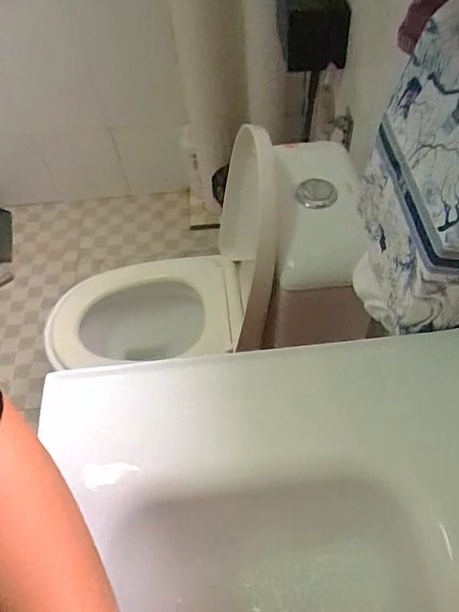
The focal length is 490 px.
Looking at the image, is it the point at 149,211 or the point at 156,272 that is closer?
the point at 156,272

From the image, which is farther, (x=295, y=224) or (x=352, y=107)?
(x=352, y=107)

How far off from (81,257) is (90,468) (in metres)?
1.29

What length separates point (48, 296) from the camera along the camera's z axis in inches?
64.86

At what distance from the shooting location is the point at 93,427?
0.51 m

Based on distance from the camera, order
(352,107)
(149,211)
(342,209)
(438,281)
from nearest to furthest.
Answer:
(438,281), (342,209), (352,107), (149,211)

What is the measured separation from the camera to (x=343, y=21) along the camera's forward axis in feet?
3.17

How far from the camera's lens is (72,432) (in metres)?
0.51

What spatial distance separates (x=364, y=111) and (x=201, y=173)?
2.590ft

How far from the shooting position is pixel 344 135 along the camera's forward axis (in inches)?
42.21

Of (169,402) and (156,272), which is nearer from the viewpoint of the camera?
(169,402)

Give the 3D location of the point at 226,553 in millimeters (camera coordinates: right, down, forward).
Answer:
(-3, 254, 490)

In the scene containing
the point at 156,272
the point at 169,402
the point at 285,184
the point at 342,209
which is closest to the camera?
the point at 169,402

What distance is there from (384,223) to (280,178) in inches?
16.49

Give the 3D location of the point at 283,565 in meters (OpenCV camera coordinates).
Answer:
(0.055, 0.267, 0.488)

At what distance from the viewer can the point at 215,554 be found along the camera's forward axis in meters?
0.49

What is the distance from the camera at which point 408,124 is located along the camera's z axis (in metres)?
0.49

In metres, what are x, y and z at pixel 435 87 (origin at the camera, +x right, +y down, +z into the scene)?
(0.195, -0.206, 0.465)

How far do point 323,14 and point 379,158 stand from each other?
0.57m

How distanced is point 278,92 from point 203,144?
1.328 ft

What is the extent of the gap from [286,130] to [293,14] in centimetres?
45.8

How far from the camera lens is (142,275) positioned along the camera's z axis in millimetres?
1200

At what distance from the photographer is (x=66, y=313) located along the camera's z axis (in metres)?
1.18
